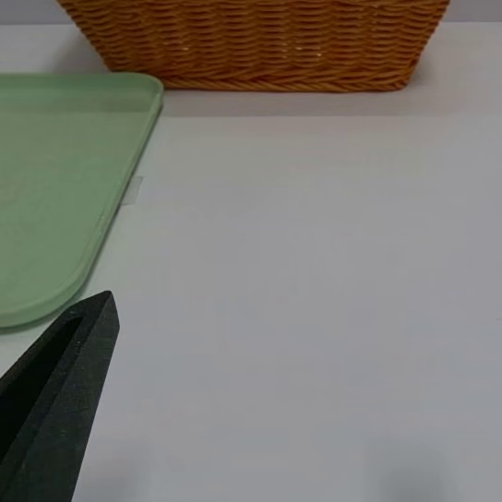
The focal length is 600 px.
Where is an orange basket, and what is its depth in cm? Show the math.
Position in the image: (212, 44)
Opposite edges: (94, 46), (424, 46)
Span in the image = 424 - 94 = 330 px
Physical span ≈ 23.1 cm
Distance = focal length · physical span / span in the image = 600 · 23.1 / 330 = 42.0 cm
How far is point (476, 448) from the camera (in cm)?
21.5
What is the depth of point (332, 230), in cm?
31.5
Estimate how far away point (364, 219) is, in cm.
32.2
